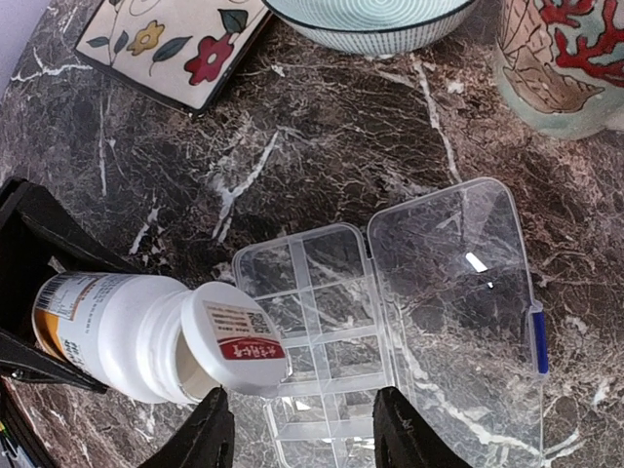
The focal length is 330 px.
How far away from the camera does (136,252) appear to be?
207 millimetres

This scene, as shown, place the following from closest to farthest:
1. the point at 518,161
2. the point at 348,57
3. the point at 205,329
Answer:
the point at 205,329, the point at 518,161, the point at 348,57

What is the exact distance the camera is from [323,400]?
16.1 cm

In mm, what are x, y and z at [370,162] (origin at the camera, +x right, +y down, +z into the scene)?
(34, -36, 162)

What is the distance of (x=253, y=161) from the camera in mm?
182

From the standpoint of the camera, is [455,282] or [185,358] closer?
[185,358]

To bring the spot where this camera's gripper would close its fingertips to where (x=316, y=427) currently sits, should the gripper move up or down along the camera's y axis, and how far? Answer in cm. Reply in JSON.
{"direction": "down", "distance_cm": 5.3}

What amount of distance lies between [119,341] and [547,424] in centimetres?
20.1

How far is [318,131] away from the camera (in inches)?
6.75

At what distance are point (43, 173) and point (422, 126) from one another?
0.33 meters

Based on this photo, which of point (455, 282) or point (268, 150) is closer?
point (455, 282)

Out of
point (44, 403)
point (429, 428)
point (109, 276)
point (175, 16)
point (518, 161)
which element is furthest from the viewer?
point (44, 403)

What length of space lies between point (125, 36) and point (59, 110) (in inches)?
4.37

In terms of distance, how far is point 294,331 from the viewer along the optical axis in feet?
0.55

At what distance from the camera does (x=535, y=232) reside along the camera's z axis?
5.29 inches

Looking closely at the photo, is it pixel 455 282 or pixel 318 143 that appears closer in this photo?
pixel 455 282

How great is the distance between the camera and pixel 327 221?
0.549ft

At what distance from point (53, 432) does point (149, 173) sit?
1.003 ft

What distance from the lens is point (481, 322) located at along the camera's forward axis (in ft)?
0.46

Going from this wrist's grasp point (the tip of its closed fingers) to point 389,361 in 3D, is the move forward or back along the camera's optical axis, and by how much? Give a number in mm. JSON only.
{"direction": "forward", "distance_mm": 60}

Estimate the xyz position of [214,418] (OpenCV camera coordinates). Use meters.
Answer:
(-0.023, 0.048, 0.077)

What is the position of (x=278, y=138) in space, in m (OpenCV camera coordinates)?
(-0.013, -0.053, 0.178)

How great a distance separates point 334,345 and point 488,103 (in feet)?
0.48

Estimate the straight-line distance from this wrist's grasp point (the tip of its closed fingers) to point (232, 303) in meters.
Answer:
0.04

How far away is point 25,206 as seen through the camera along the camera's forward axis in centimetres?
12.7

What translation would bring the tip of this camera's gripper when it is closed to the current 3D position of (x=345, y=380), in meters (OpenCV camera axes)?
(0.022, 0.023, 0.065)

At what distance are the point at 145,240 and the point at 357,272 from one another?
0.14 meters
